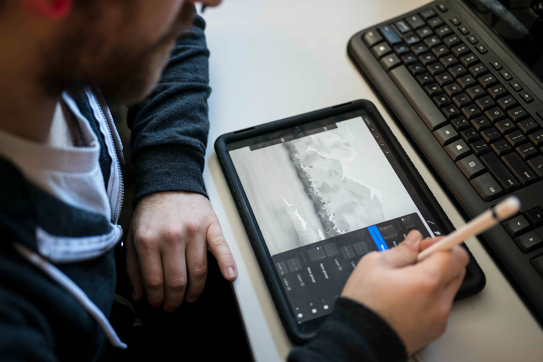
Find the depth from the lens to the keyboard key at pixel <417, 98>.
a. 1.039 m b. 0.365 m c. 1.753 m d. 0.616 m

d. 0.616 m

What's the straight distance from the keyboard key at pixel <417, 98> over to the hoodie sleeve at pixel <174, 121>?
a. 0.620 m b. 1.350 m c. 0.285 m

c. 0.285 m

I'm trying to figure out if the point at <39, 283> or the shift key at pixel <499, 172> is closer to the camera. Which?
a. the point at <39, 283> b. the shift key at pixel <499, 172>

a. the point at <39, 283>

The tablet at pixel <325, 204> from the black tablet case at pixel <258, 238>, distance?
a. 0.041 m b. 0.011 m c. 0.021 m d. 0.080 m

d. 0.080 m

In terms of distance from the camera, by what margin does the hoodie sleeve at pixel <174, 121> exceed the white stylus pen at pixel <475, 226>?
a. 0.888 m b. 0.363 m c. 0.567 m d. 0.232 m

d. 0.232 m

